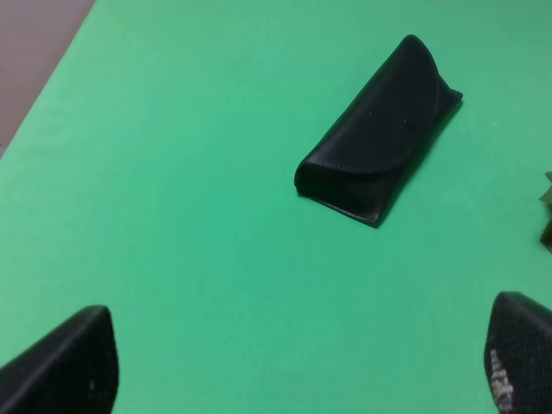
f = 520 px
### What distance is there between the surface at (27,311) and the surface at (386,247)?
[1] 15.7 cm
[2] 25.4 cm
[2]

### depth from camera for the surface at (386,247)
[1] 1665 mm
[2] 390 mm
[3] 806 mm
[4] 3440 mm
[2]

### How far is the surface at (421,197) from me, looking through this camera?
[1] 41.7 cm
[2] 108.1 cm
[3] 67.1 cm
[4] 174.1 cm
[1]

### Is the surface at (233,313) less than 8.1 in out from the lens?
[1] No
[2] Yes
[1]

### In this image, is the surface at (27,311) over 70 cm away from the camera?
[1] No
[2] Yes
[1]

